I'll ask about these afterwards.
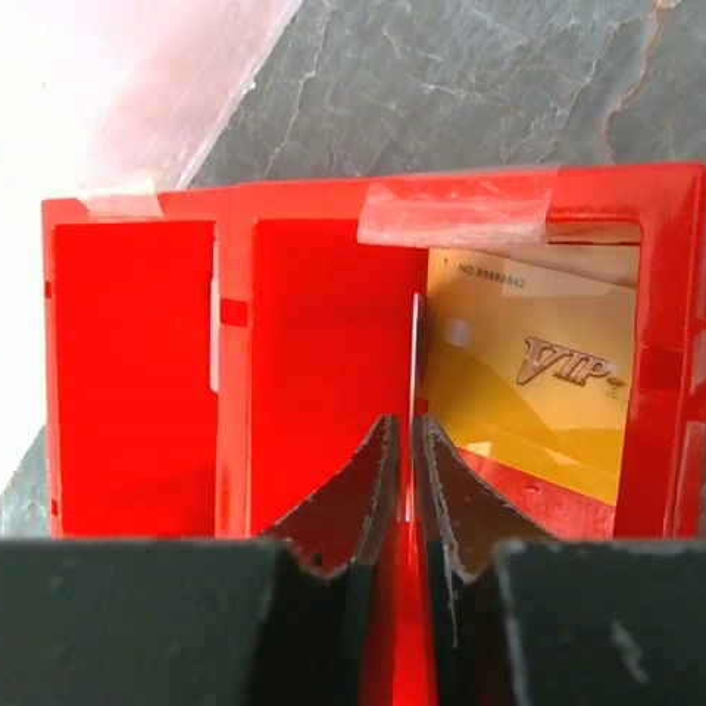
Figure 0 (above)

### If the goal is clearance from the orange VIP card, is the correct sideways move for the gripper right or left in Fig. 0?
Left

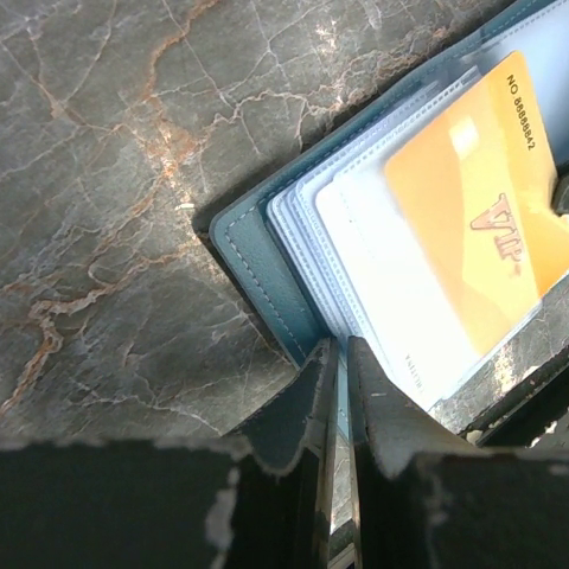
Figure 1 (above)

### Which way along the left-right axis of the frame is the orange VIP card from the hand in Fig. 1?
Right

